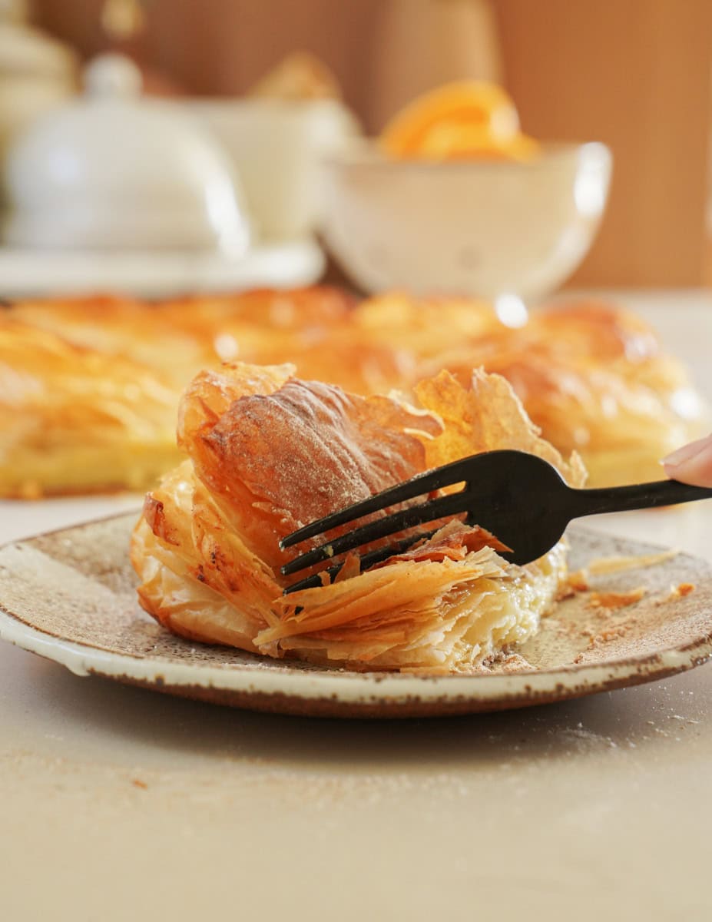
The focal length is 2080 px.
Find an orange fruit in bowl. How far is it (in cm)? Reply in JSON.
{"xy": [458, 124], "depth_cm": 98.6}
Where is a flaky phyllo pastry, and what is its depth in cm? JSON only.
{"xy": [316, 475], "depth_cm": 47.6}
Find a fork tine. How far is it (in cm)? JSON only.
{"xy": [382, 501], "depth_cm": 46.9}
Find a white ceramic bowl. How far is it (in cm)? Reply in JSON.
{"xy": [465, 220], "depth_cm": 96.6}
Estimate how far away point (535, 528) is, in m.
0.482
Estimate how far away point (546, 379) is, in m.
0.673
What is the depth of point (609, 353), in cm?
78.5
